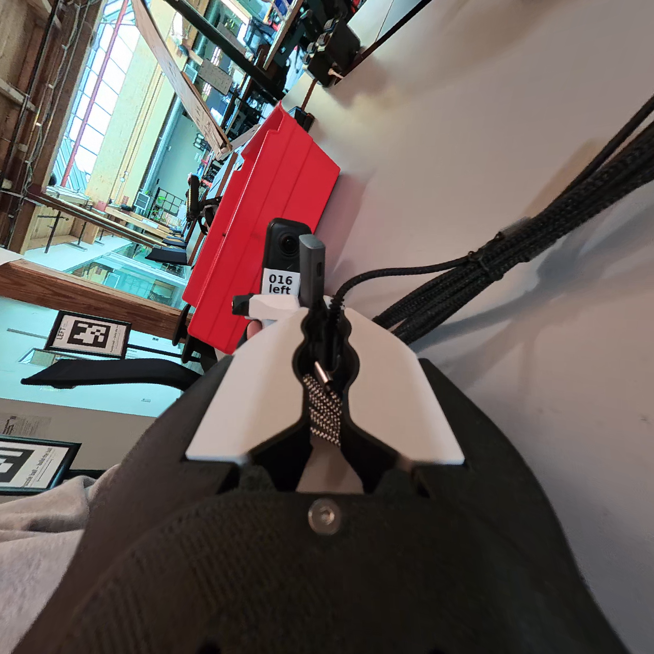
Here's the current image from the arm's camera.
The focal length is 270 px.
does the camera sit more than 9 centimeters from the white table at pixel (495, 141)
Yes.

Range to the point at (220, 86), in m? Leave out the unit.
3.036

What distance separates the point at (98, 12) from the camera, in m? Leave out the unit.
4.115

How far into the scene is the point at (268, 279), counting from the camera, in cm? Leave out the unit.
28.2

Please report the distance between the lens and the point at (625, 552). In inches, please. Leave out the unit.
3.6

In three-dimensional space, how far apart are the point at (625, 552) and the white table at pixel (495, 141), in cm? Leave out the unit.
22.1

